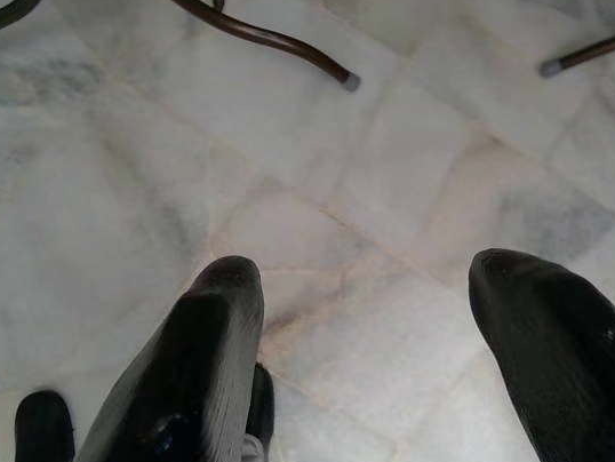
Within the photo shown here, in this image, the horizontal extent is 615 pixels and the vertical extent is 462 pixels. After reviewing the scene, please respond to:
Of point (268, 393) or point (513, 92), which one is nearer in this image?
point (268, 393)

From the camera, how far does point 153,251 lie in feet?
2.301

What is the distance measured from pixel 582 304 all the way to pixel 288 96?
733 millimetres

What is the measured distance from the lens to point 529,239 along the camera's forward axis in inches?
27.59

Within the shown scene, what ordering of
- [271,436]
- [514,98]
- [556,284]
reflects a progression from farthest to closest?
[514,98]
[271,436]
[556,284]

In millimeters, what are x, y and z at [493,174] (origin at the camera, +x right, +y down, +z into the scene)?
(296, -90, 728)

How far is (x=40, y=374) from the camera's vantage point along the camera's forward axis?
659 millimetres

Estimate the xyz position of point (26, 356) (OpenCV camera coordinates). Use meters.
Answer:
(-0.402, 0.180, 0.665)

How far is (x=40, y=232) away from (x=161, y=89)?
11.55 inches

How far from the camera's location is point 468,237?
701 mm

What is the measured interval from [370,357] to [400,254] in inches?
6.25

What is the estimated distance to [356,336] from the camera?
669 mm

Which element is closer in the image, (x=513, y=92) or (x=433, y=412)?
(x=433, y=412)

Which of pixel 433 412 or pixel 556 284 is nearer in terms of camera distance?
pixel 556 284

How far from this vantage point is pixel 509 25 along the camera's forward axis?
83.4 centimetres

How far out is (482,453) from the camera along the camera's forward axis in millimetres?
636

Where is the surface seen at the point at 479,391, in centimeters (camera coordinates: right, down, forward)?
(24.7, 23.1, 65.2)

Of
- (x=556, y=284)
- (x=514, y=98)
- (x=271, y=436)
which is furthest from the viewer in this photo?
(x=514, y=98)

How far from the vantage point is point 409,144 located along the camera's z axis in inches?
29.14

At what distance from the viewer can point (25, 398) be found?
2.132 feet

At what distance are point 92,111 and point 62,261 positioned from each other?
0.248 metres

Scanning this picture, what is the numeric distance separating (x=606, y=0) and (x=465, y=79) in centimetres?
33.8

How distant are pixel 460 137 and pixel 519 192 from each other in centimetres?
12.8
